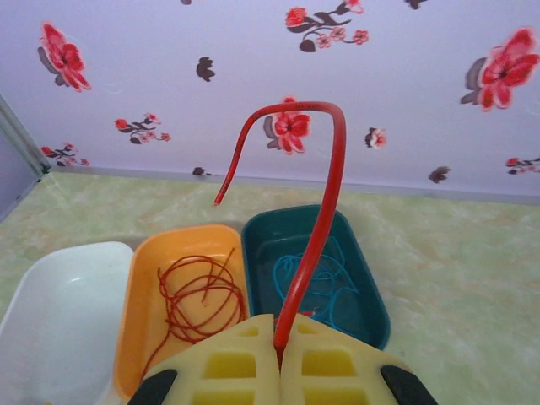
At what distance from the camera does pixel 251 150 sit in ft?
2.143

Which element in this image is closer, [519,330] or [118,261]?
[519,330]

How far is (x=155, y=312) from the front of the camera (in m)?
0.476

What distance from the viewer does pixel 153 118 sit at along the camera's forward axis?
0.640 m

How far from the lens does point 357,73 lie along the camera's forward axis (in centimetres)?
51.1

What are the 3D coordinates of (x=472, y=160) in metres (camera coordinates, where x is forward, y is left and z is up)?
(0.581, -0.356, 0.076)

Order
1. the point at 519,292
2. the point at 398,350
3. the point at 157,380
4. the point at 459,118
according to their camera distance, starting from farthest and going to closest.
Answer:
1. the point at 459,118
2. the point at 519,292
3. the point at 398,350
4. the point at 157,380

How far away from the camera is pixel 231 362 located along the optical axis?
0.236ft

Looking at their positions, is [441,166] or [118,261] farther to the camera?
[441,166]

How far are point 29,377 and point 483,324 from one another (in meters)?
0.610

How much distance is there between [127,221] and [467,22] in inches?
24.83

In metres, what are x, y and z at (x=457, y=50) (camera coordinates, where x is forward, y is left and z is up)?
(0.461, -0.263, 0.217)

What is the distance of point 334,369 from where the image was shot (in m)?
0.073

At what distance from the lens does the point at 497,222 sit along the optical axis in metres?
0.555

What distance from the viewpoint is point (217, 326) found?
1.514 feet

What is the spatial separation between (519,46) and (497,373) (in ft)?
1.410

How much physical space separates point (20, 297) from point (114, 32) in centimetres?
42.8
